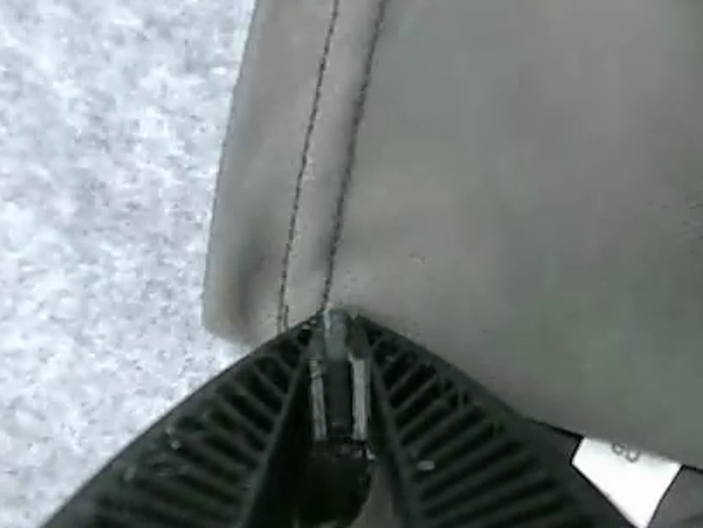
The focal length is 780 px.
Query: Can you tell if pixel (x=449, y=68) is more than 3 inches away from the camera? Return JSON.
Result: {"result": true}
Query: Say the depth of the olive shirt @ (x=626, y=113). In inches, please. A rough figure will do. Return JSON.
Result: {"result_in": 5}
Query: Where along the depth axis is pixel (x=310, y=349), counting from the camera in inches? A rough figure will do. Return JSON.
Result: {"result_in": 5}
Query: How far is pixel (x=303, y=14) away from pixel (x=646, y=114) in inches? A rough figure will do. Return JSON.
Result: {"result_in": 2}
